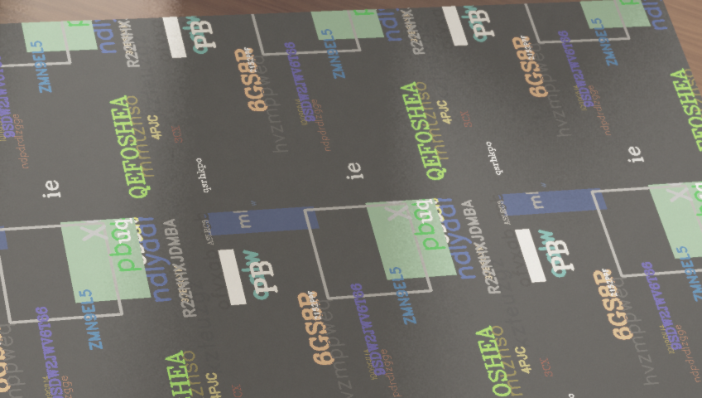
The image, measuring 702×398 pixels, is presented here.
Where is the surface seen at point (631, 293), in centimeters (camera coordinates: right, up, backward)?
(8.5, -2.8, -71.5)

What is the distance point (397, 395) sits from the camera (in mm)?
675

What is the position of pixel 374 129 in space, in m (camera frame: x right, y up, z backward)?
(0.007, 0.021, -0.734)

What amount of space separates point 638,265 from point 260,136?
0.400 feet

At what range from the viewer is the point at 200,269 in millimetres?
688

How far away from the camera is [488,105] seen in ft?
2.459

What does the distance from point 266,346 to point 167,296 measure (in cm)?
3.2

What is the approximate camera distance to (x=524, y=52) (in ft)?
2.516

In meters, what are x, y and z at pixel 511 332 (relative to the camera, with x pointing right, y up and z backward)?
(0.047, -0.039, -0.697)

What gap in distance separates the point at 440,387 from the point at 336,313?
0.038 meters

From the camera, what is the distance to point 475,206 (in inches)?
28.49

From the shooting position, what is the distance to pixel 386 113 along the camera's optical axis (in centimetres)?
73.9

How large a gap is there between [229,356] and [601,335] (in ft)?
0.372

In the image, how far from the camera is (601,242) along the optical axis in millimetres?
725

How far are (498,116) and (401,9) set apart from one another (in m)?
0.051

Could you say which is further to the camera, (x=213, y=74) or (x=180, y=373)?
(x=213, y=74)

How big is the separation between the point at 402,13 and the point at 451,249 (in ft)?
0.308

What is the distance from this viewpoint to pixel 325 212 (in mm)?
710

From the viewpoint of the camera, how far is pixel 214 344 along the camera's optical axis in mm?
673

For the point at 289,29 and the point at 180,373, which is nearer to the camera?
the point at 180,373

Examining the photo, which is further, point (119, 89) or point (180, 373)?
point (119, 89)
